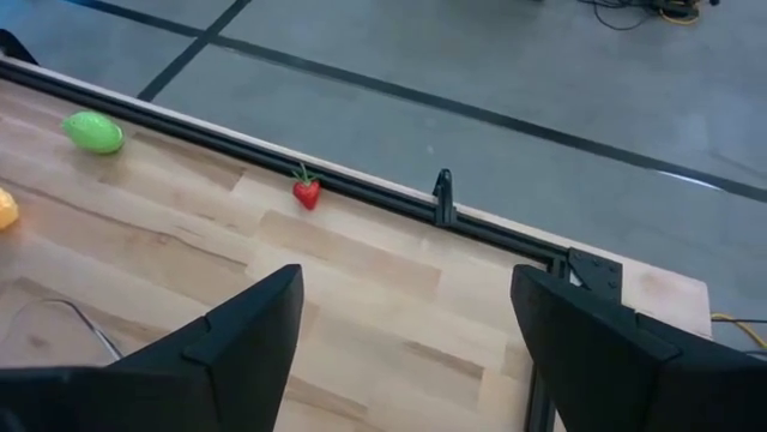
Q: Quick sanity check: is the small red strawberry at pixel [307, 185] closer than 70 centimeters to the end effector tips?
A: yes
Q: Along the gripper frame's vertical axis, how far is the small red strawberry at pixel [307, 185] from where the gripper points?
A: down 7.4 centimeters
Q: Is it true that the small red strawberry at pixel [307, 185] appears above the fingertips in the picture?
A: yes
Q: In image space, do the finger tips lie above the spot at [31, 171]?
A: no
